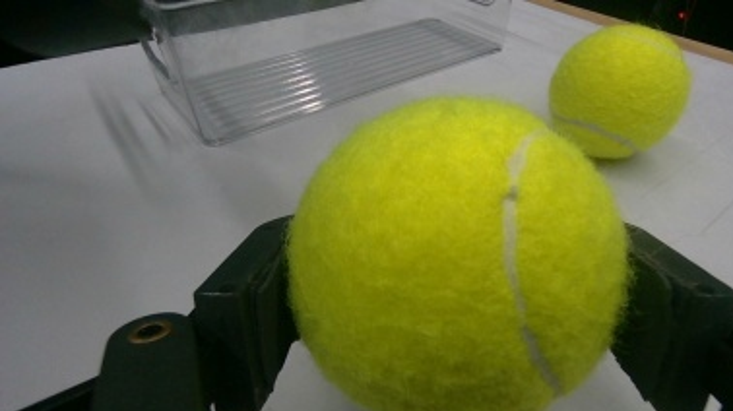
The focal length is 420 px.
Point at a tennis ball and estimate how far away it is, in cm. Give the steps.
Pixel: (621, 82)
Endpoints: (574, 46), (664, 136)
Size in pixels = sqrt((664 - 574)^2 + (136 - 46)^2) = 127 px
Actual size: about 6.3 cm
Depth = focal length * actual size / size in pixels = 420 * 6.3 / 127 = 20.8 cm
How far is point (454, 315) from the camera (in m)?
0.06
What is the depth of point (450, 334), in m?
0.06
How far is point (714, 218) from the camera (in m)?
0.20
